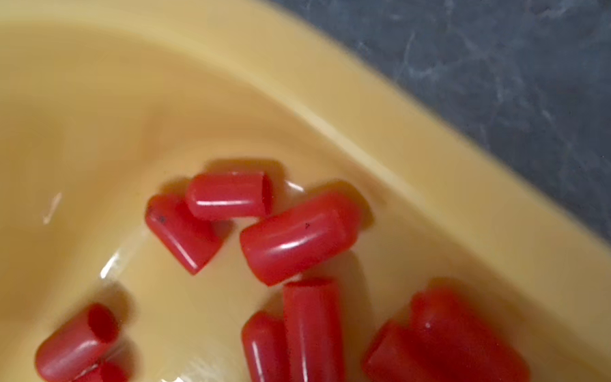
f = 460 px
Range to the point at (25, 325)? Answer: 10.7 centimetres
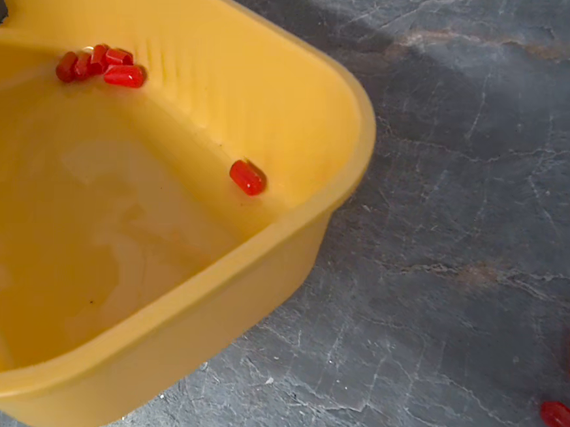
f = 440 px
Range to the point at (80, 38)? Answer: 28.3 centimetres
